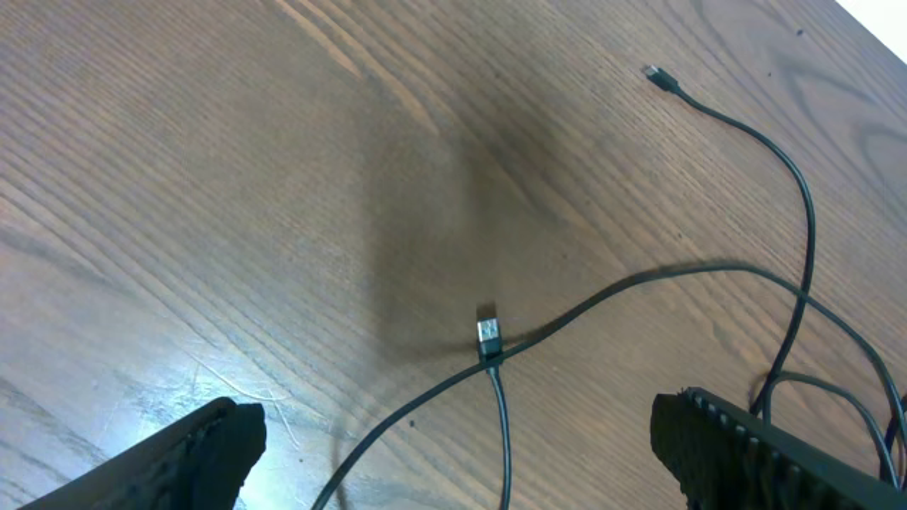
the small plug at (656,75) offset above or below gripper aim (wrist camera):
Up: 4 centimeters
